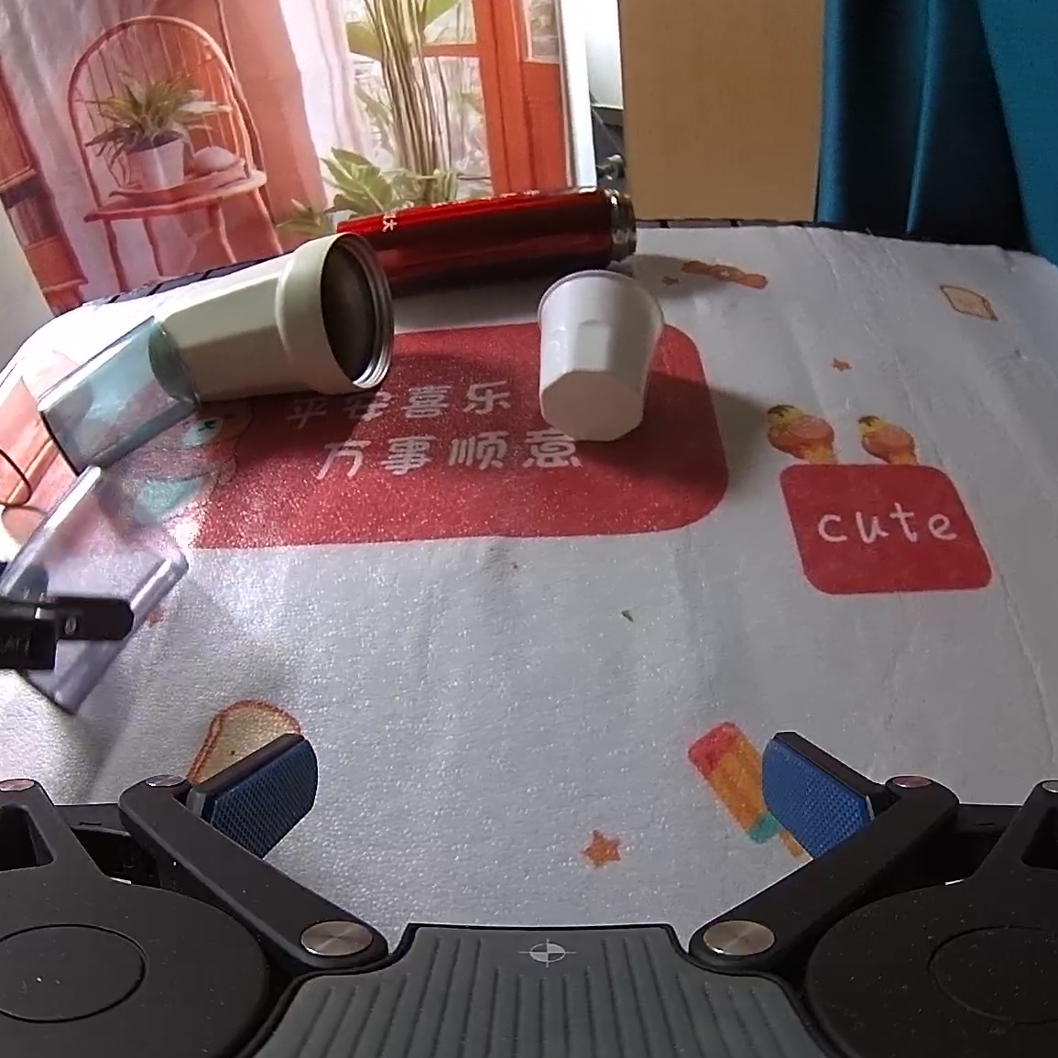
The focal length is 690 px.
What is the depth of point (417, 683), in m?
0.251
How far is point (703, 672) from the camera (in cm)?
24.4
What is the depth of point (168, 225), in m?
0.960
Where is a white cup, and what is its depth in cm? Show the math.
Position in the image: (599, 319)
Edges: (540, 355), (651, 355)
Size in pixels = 651 - 540 = 111 px
Real size ~ 5.1 cm
Depth = focal length * real size / size in pixels = 690 * 5.1 / 111 = 31.7 cm
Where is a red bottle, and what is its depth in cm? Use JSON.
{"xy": [477, 240], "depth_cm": 40.1}
